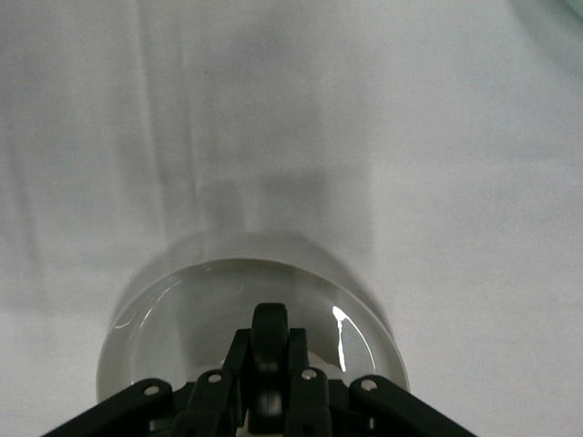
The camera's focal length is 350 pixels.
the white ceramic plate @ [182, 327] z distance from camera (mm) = 209
